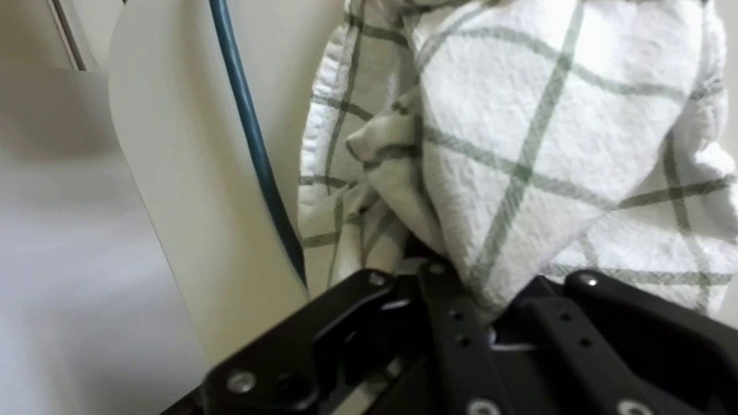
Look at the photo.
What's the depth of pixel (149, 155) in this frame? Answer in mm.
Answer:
275
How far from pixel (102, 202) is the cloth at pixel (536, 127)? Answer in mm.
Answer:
821
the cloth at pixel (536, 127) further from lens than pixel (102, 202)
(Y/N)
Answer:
N
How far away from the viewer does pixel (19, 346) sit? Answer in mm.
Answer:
583
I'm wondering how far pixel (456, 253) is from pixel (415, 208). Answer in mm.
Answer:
23
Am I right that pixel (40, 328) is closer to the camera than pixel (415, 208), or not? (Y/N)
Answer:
N
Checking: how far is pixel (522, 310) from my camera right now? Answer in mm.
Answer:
104
